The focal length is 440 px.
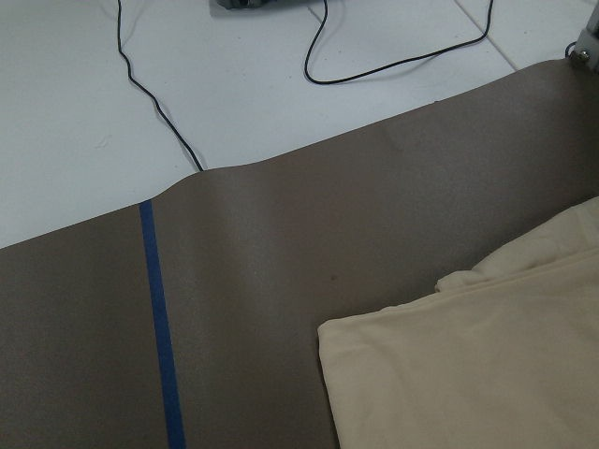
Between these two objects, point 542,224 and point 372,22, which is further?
point 372,22

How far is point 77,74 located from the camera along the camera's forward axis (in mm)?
618

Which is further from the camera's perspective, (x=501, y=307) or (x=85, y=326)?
(x=85, y=326)

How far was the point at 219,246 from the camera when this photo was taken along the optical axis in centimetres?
31.8

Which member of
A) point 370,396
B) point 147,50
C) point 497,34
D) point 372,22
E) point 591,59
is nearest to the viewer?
point 370,396

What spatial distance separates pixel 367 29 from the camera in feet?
1.879

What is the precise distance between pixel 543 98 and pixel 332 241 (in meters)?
0.203

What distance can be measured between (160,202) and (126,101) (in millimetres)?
295

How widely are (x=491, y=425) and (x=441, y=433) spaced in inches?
1.08

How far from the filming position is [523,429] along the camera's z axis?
233 millimetres

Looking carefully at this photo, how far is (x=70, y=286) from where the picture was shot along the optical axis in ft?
1.054

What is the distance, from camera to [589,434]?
22.6 centimetres

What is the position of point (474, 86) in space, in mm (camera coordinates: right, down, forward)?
(199, -161, 497)

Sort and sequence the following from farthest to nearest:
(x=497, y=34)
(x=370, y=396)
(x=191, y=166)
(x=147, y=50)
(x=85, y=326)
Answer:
(x=147, y=50)
(x=497, y=34)
(x=191, y=166)
(x=85, y=326)
(x=370, y=396)

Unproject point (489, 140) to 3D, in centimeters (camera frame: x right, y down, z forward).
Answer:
(14.3, -6.5, 32.9)

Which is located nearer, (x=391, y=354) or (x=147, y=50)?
(x=391, y=354)

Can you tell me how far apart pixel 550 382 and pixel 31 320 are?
341 mm

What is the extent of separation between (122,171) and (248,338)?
1.050 feet

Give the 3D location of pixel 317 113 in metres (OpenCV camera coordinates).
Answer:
(0.021, -0.133, 0.511)

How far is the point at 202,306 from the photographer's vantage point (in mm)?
297

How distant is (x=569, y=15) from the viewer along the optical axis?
0.530m

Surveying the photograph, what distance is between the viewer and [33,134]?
569 mm

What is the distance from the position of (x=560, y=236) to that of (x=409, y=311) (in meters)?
0.107
